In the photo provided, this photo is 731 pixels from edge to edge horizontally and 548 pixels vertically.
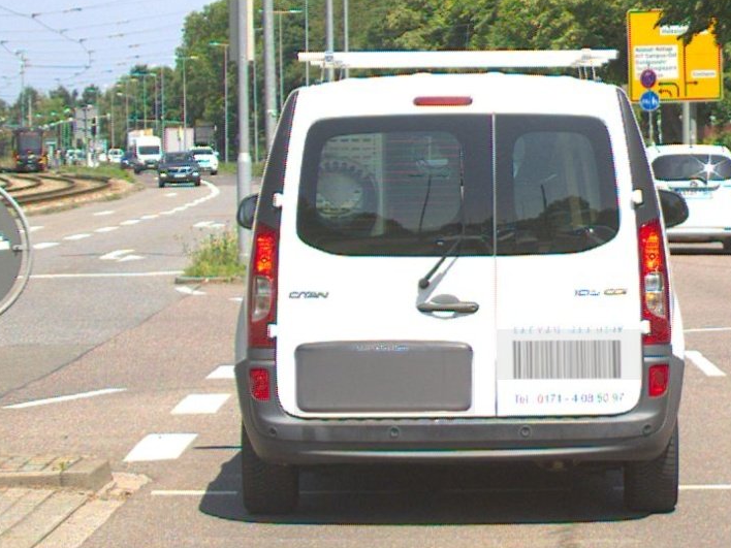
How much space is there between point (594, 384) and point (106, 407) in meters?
7.32

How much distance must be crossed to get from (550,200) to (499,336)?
543mm

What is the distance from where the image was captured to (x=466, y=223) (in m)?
15.2

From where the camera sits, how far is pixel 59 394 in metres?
21.0

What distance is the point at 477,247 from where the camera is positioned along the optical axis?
13.1 m

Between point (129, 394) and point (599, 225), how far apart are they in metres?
7.82

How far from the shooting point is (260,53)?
3934cm

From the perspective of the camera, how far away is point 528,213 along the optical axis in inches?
521

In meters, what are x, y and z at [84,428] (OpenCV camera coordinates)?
(-1.46, 0.80, 18.61)

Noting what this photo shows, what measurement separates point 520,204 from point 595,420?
85 centimetres

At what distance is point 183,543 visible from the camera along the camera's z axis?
43.2 ft

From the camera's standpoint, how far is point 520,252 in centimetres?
1314

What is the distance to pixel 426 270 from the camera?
1320 centimetres

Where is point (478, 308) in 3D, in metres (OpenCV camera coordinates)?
(0.42, 0.13, 13.21)

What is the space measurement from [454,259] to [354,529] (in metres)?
1.14

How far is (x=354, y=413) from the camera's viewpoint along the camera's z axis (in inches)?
522

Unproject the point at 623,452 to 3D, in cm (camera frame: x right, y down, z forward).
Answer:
(96, 66, 1319)

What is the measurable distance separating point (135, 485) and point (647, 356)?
10.2 feet
